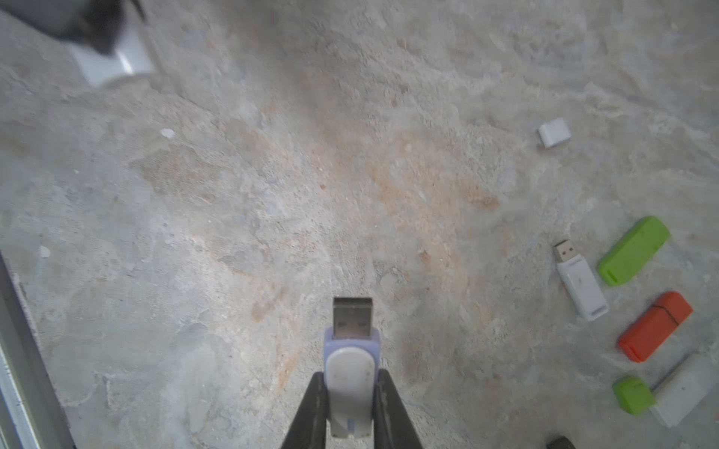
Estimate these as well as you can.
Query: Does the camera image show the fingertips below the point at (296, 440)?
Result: no
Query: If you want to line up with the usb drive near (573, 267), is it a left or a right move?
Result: right
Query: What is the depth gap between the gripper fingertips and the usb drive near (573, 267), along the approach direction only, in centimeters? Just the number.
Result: 9.3
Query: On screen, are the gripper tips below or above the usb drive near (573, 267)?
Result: below
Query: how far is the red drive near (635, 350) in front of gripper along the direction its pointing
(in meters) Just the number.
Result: 0.066
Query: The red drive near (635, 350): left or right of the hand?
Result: right
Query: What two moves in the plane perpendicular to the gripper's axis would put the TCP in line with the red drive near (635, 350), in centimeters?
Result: right by 20.3 / down by 5.8
